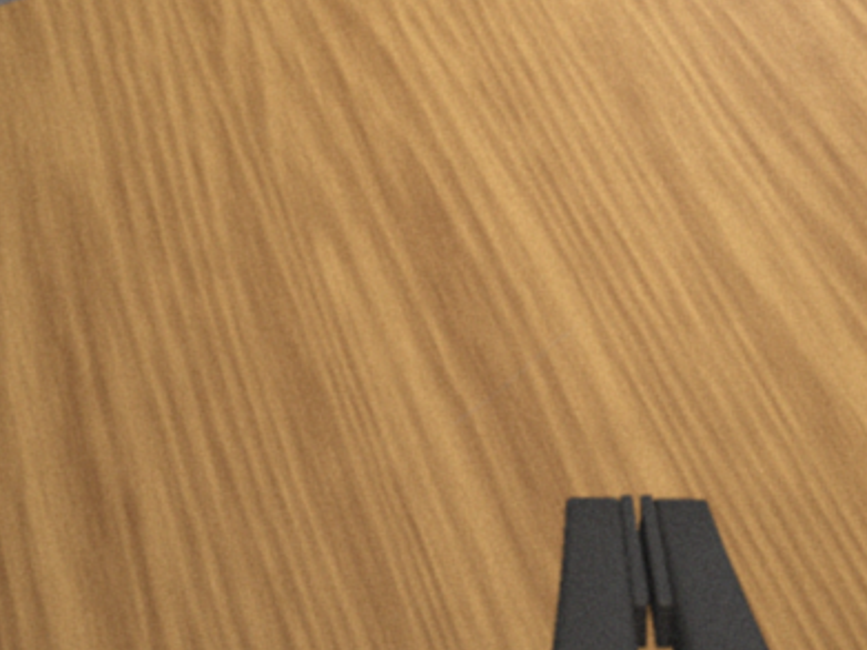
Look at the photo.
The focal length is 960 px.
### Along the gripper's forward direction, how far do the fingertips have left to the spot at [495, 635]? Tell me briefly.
About 20.9 cm, forward only.

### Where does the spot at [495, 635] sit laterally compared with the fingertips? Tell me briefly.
3.3 cm to the left.

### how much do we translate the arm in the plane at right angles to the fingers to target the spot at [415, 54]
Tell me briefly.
About 8.2 cm to the left and 3.8 cm up.

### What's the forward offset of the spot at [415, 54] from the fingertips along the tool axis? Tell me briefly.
Estimated 37.9 cm.

